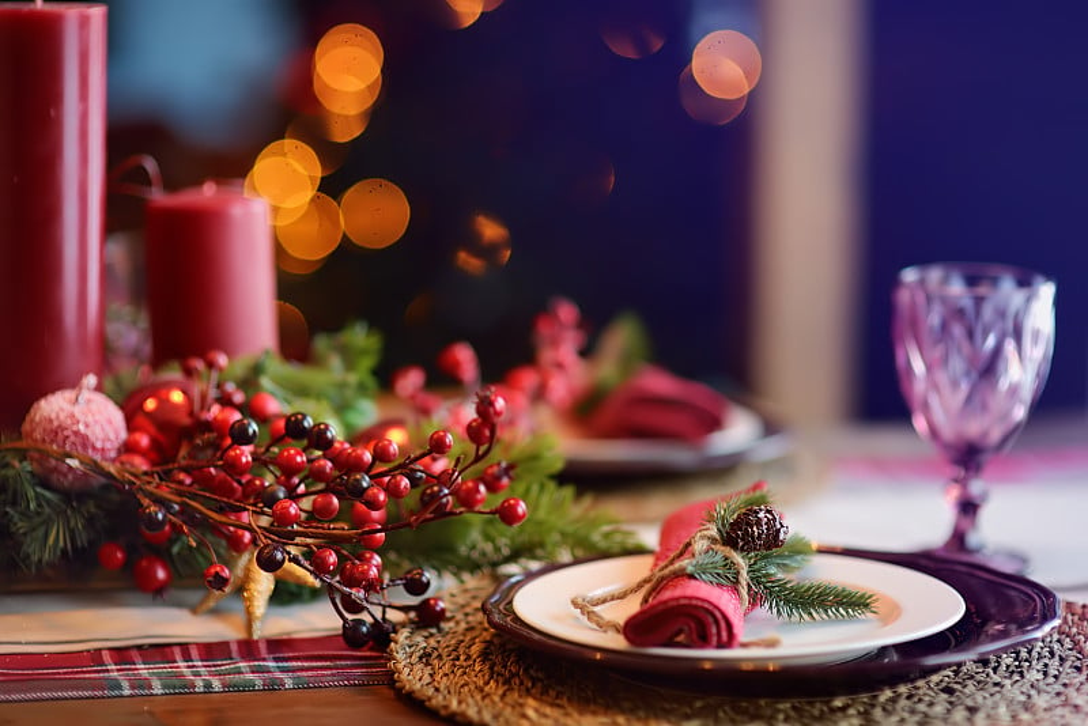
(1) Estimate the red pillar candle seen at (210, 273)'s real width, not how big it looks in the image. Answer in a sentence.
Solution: My estimate is 0.074 m.
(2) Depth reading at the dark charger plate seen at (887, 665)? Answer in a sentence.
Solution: Its depth is about 0.851 m.
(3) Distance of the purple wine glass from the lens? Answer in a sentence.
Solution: The camera is 1.138 m from the purple wine glass.
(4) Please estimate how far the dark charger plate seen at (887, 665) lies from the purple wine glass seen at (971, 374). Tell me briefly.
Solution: Somewhere around 0.326 m.
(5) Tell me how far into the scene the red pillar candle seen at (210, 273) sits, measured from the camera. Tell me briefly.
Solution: Depth: 1.155 m.
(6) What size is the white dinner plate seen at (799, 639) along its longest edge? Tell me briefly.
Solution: close to 0.205 m
